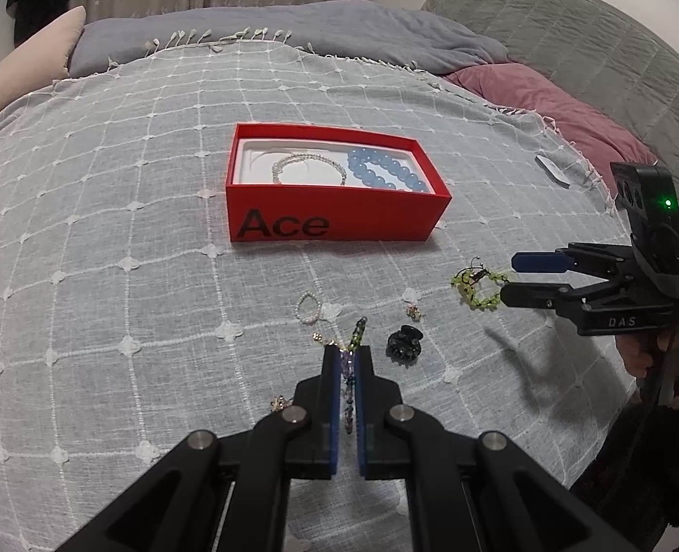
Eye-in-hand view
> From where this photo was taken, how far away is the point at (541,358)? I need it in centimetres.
Its depth is about 22.2 cm.
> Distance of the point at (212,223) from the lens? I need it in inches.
9.3 in from the camera.
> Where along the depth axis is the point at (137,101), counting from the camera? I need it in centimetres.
Looks like 35.1 cm.
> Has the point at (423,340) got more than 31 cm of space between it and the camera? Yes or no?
no
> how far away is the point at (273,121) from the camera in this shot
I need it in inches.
The camera is 14.0 in from the point at (273,121).
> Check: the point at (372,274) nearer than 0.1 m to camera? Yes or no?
no
